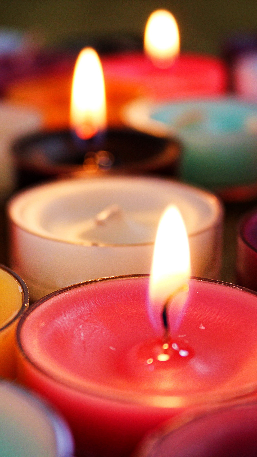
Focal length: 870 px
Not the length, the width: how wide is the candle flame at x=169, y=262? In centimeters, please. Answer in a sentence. Side to side, the width of the candle flame at x=169, y=262 is about 0.6 cm.
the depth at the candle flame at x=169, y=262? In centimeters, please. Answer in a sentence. The camera is separated from the candle flame at x=169, y=262 by 13.4 cm.
